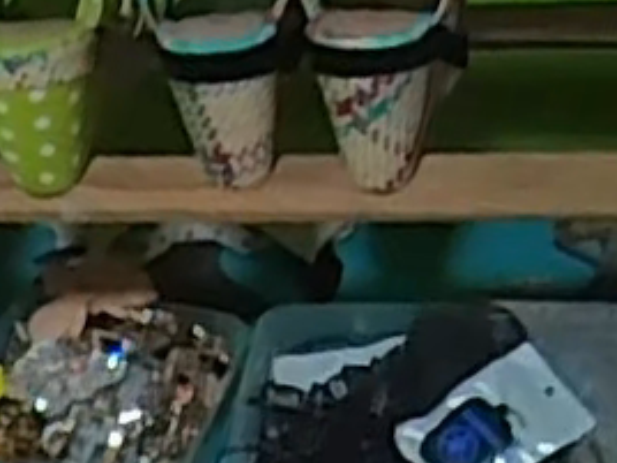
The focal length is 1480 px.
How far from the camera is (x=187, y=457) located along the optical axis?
2.839ft

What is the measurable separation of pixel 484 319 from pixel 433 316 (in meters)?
0.036

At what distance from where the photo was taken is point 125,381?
0.888 metres

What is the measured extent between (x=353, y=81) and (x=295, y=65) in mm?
141

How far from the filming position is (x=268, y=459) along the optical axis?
0.851 metres

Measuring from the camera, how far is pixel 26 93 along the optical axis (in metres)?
0.701

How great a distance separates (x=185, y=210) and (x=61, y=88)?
9.4cm

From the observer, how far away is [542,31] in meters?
0.871

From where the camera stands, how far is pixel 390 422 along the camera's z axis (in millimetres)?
862

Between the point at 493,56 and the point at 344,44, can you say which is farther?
the point at 493,56

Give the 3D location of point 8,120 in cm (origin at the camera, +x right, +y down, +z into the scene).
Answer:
(-14.5, -5.3, 71.1)

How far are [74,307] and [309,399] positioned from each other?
0.533ft

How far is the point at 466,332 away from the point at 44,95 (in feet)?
1.055

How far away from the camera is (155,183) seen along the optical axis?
75.1 centimetres

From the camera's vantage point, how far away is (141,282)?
945mm

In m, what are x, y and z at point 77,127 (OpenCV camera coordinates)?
(-0.114, -0.051, 0.730)

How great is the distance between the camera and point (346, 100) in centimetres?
69.7

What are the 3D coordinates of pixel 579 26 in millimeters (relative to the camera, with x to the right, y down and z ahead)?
(160, -121, 874)

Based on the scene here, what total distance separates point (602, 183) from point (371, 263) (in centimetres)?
36.1
